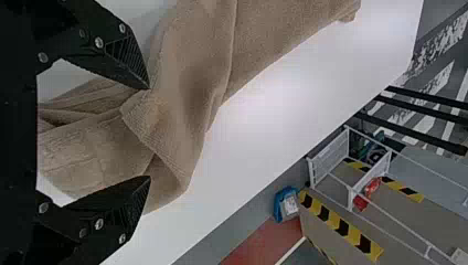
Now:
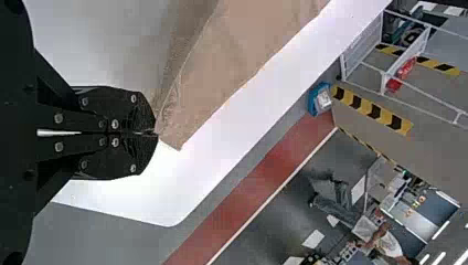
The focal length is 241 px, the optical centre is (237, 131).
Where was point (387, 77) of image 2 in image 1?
[354, 193]
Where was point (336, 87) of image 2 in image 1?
[304, 193]
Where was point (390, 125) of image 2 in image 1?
[358, 246]
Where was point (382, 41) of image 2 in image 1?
[349, 155]
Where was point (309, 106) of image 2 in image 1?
[274, 210]
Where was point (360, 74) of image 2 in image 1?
[327, 185]
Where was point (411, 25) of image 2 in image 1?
[374, 146]
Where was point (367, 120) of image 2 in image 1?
[334, 236]
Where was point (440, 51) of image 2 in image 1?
[403, 174]
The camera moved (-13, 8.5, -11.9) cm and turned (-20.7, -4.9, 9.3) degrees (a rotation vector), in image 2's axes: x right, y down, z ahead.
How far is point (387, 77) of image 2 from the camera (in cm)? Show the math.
Same point in image 1: (354, 193)
Lens distortion: small
Without the rotation = (354, 193) rotated by (20.7, 4.9, -9.3) degrees = (381, 84)
Parallax in y = 84 - 77 = 7 px, too small to triangulate
Depth ~ 190.9 cm
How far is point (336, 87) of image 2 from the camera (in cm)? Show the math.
Same point in image 1: (304, 193)
Lens distortion: small
Without the rotation = (304, 193) rotated by (20.7, 4.9, -9.3) degrees = (328, 92)
Parallax in x = 328 - 336 = -8 px, too small to triangulate
Depth ~ 240.0 cm
